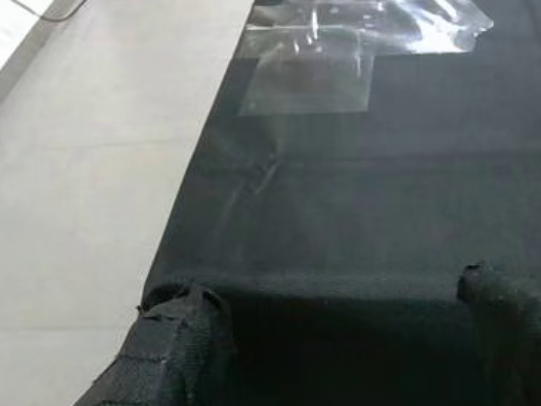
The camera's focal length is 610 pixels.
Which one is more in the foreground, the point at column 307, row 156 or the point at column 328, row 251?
That would be the point at column 328, row 251.

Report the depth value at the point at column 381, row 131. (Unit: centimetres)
Close to 24.0 centimetres.

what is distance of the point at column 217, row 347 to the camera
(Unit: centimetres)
Looks like 9.1 centimetres.

